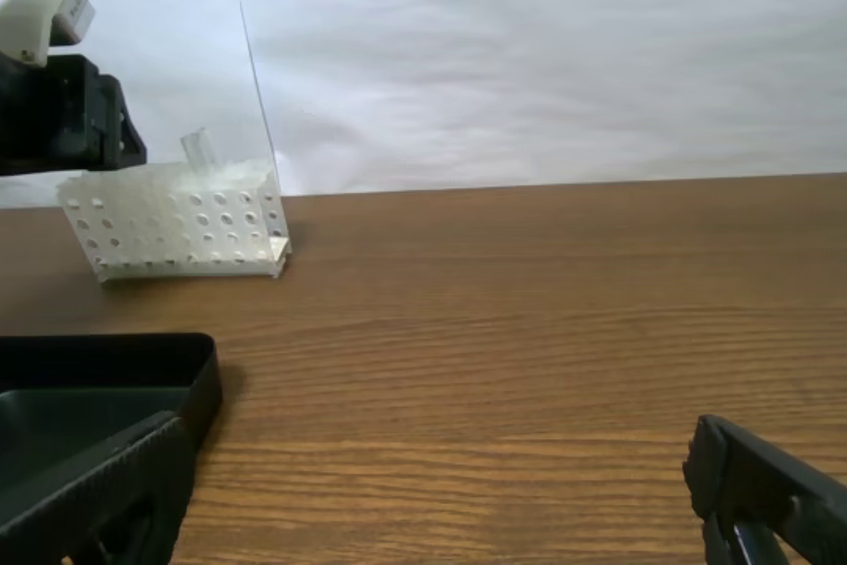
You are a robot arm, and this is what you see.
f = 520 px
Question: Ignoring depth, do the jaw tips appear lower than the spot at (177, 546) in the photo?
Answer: No.

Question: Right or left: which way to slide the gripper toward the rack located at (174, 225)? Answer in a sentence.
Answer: To grasp the rack located at (174, 225), the jaws have to slide left.

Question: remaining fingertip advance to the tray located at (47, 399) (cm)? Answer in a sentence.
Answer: Depth-wise, along the approach, the tray located at (47, 399) lies in front of the fingers by 19.6 cm.

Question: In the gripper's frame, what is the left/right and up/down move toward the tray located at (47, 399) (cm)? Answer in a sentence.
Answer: To line the gripper up with the tray located at (47, 399) in its own frame, it should move 27.4 cm left and 16.2 cm down.

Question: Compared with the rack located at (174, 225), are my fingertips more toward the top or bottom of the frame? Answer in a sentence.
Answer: The fingertips are closer to the bottom edge than the rack located at (174, 225).

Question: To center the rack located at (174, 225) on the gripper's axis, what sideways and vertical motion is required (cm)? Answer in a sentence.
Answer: In gripper coordinates, pointing the fingers straight at the rack located at (174, 225) calls for a shift of 24.2 cm left and 9.4 cm down.

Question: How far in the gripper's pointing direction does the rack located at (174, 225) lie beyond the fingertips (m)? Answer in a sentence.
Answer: The approach-axis offset between the TCP and the rack located at (174, 225) is 0.351 m.

